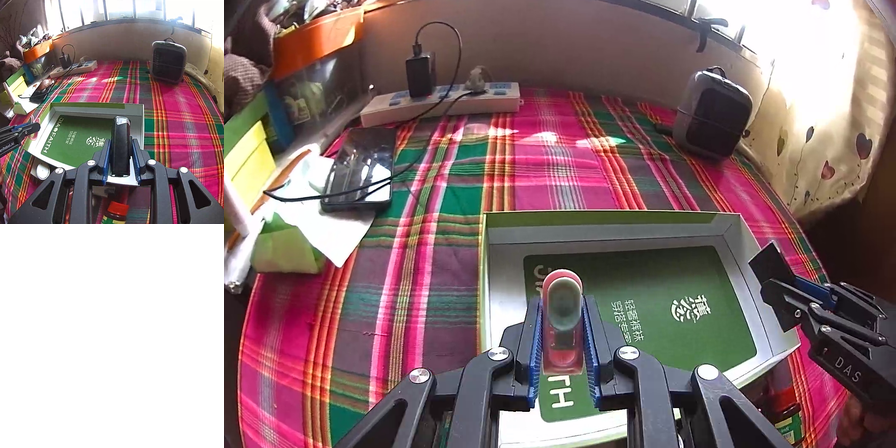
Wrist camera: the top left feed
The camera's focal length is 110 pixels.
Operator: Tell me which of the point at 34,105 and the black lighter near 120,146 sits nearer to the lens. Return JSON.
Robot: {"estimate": "black lighter near 120,146"}
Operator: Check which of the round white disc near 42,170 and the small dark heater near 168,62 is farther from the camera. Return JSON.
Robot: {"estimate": "small dark heater"}
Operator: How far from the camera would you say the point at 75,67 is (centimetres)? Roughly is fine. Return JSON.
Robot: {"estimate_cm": 44}
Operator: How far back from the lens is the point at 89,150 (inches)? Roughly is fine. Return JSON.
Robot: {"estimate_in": 7}
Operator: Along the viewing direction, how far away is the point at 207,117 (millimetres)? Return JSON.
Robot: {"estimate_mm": 191}
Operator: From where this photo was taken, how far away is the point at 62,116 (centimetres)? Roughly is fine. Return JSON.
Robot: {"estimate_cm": 26}
